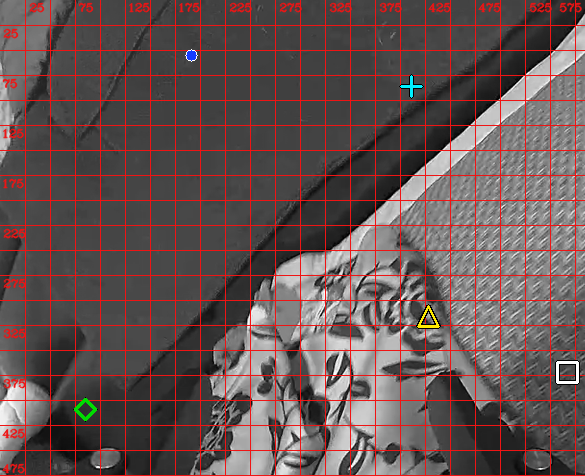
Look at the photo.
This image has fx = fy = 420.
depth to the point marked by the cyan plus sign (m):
0.391
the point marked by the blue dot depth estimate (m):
0.457
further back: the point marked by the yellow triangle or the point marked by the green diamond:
point marked by the green diamond
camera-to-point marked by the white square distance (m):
0.163
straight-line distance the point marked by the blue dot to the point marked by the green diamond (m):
0.622
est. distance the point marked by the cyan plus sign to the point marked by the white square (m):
0.317
